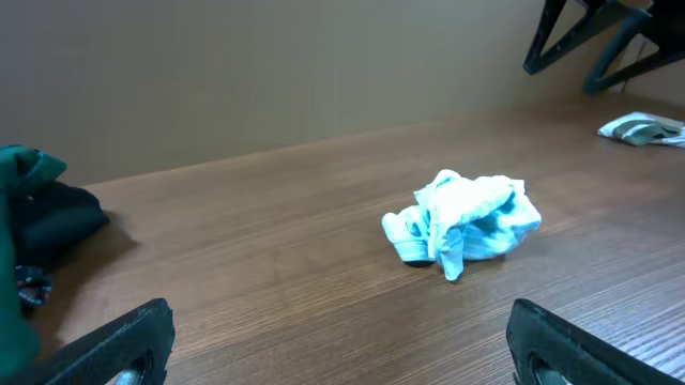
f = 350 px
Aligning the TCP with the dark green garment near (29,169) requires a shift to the left.
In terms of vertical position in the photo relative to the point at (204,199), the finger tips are further down.
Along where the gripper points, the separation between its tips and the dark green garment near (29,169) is 25.1 centimeters.
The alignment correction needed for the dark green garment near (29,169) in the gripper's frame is 31.7 centimeters to the left and 5.9 centimeters down.
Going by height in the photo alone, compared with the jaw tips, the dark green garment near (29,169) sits higher.
